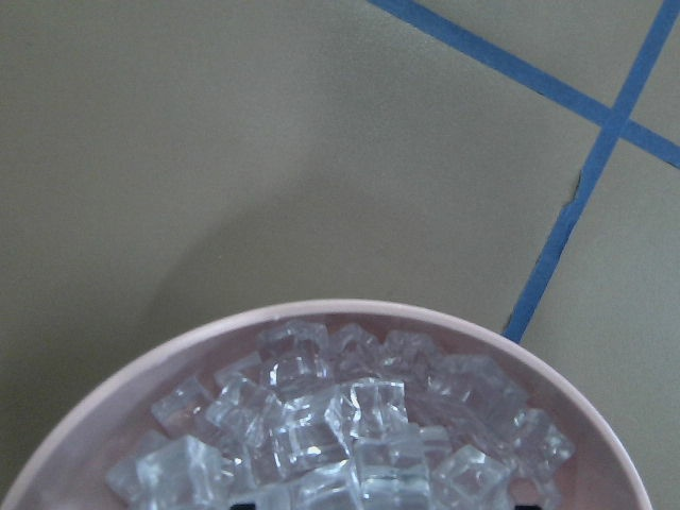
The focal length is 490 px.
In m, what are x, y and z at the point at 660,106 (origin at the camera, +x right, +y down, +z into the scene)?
(0.156, -0.072, 0.240)

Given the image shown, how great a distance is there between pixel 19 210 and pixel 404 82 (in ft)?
0.594

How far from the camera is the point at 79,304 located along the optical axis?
220 mm

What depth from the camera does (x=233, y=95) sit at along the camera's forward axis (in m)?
0.221

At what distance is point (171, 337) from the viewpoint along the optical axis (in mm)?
224

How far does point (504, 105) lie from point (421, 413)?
14.7cm

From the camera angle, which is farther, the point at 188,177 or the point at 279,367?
the point at 188,177

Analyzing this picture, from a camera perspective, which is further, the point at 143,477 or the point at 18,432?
the point at 18,432

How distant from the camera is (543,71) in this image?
0.233 m

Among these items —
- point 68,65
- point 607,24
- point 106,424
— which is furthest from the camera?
point 607,24

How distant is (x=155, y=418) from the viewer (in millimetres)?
186

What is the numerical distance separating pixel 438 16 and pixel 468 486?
0.656ft

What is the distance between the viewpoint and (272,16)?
220 mm

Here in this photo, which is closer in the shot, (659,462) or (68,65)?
(68,65)

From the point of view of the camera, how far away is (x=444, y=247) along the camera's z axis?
0.767ft

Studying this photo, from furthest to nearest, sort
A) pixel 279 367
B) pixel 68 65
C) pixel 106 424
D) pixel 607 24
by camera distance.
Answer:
pixel 607 24 > pixel 68 65 > pixel 279 367 > pixel 106 424

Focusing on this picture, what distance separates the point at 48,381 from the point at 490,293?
208mm

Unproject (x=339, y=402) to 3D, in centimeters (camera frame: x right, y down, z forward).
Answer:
(-0.1, 5.4, 17.8)

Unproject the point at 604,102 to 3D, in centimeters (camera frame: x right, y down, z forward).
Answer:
(12.7, -7.3, 23.7)

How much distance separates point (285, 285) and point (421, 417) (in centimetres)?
8.6

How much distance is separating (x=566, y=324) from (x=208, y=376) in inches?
6.73

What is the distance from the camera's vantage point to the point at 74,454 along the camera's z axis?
150 millimetres

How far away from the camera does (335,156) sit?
0.227 metres
